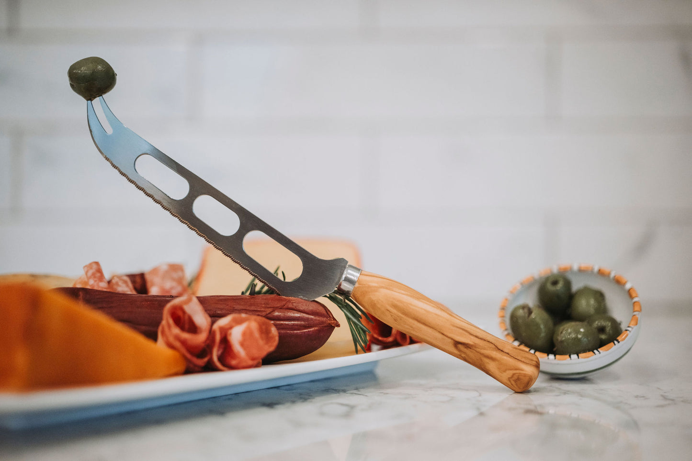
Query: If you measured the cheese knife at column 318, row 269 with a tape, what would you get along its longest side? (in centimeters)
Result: Judging from the image, the cheese knife at column 318, row 269 is about 23.5 centimeters long.
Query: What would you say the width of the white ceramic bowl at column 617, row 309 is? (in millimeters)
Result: The span of the white ceramic bowl at column 617, row 309 from edge to edge is 76 millimeters.
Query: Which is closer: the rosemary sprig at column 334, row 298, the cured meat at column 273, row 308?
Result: Between the rosemary sprig at column 334, row 298 and the cured meat at column 273, row 308, the lens is nearest to the cured meat.
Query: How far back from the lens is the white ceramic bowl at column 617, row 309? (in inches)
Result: The white ceramic bowl at column 617, row 309 appears at a camera distance of 12.1 inches.
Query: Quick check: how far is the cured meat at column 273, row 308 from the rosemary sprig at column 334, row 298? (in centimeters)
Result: The direct distance between the cured meat at column 273, row 308 and the rosemary sprig at column 334, row 298 works out to 4.7 centimeters.
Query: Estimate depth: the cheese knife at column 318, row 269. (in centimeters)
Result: The distance between the lens and the cheese knife at column 318, row 269 is 26.4 centimeters.
